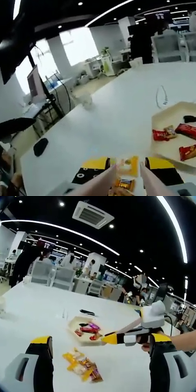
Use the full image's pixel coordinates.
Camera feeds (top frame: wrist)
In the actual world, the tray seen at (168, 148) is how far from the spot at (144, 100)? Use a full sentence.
The distance separating the tray seen at (168, 148) and the spot at (144, 100) is roughly 25.1 cm.
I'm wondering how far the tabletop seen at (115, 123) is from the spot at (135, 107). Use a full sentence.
The distance of the spot at (135, 107) from the tabletop seen at (115, 123) is about 10.1 cm.
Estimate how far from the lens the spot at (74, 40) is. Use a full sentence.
From the lens, the spot at (74, 40) is about 463.3 cm away.
